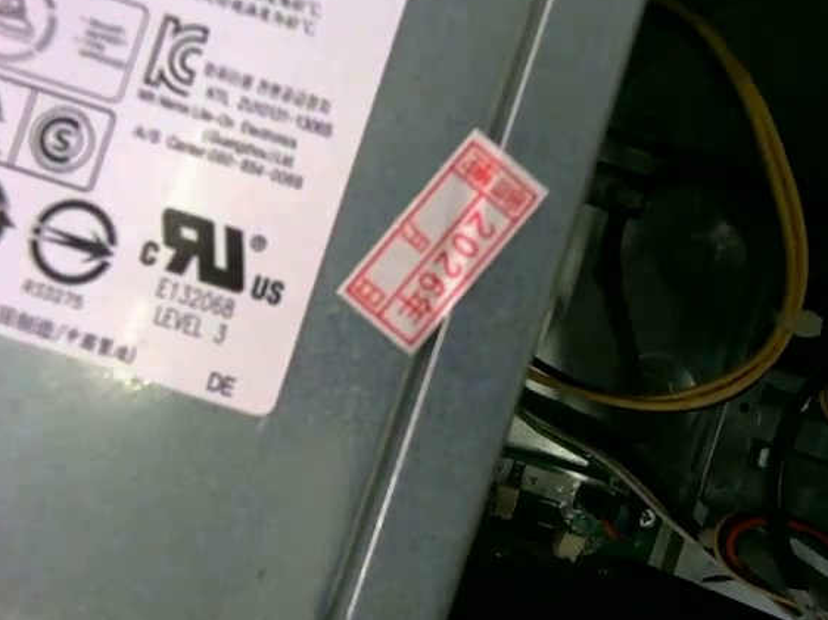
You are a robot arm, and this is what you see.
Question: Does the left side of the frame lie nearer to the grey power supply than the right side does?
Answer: yes

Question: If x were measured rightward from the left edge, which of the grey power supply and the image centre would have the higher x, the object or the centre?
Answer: the centre

